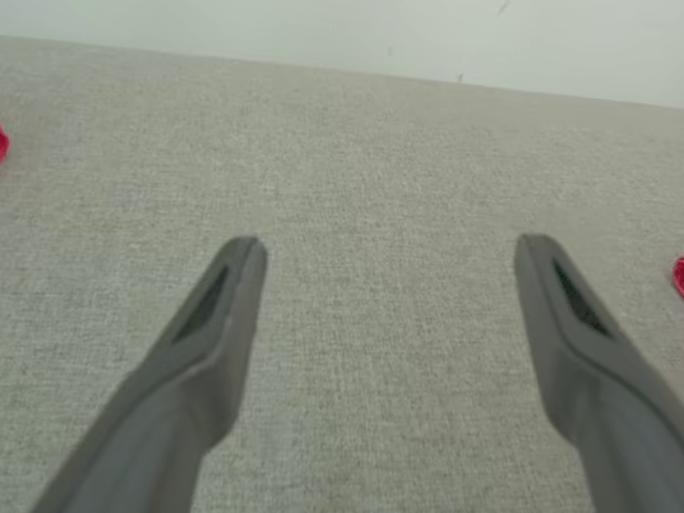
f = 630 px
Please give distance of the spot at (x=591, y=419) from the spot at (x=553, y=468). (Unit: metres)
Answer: 0.130 m
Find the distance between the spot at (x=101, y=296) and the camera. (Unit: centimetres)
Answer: 21.8 cm
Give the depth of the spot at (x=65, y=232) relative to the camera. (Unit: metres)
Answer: 0.238 m
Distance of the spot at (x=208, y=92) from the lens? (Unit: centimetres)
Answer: 34.0 cm
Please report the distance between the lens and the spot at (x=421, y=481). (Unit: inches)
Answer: 7.4 in
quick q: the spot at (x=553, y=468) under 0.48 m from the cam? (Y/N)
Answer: Y
